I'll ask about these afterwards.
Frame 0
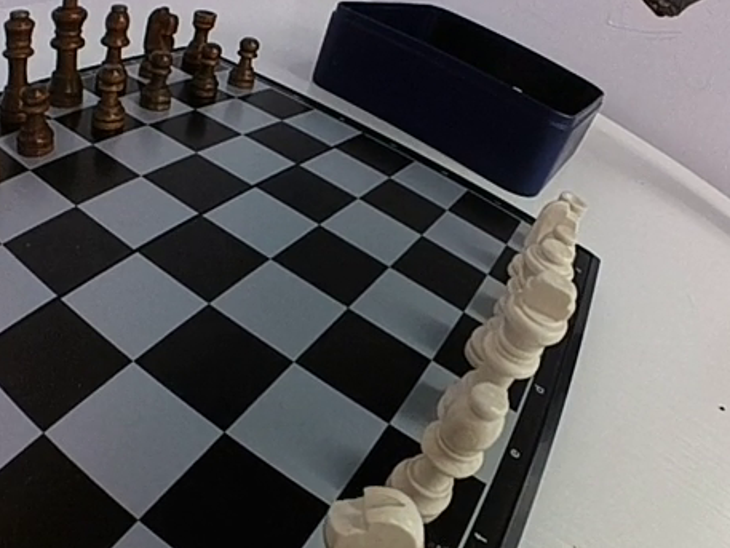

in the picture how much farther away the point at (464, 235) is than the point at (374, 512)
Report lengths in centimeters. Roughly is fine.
16cm
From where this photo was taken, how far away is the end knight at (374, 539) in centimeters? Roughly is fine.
8cm
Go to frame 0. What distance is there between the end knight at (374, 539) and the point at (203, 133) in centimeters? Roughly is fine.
20cm
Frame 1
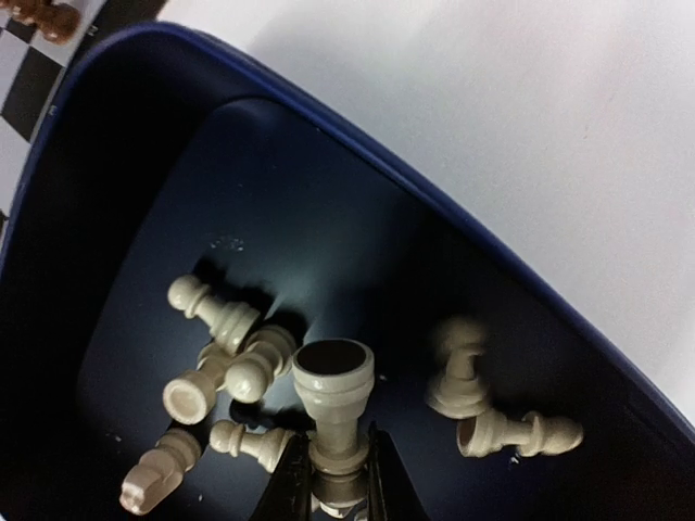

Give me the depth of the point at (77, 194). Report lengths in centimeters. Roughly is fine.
7cm
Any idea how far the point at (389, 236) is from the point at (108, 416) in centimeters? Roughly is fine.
14cm
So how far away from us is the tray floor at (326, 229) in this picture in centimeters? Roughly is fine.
11cm
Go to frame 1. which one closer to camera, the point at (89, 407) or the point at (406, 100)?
the point at (406, 100)
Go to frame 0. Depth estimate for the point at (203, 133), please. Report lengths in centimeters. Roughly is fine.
23cm
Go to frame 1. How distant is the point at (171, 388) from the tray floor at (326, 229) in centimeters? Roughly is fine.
6cm
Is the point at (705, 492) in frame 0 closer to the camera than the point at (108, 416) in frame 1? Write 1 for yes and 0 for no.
0
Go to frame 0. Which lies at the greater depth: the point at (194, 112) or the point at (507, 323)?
the point at (194, 112)
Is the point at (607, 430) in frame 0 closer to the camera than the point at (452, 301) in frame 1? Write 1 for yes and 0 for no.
0
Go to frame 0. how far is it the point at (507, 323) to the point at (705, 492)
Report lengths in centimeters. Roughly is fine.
14cm
